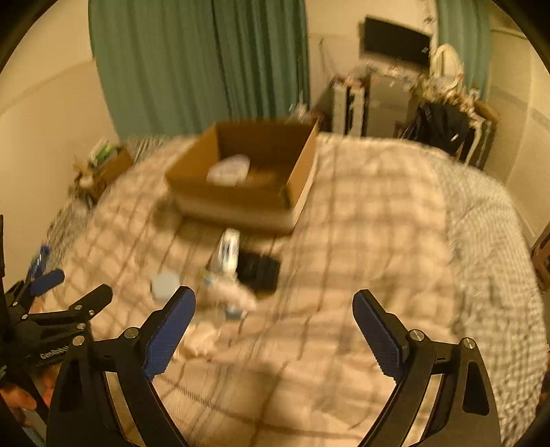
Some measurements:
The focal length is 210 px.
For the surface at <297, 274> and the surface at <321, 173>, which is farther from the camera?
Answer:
the surface at <321, 173>
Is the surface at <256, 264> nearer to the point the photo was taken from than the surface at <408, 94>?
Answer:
yes
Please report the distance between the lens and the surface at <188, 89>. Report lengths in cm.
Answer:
approximately 131.9 cm
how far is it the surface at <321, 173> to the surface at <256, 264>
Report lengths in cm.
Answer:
approximately 24.2 cm
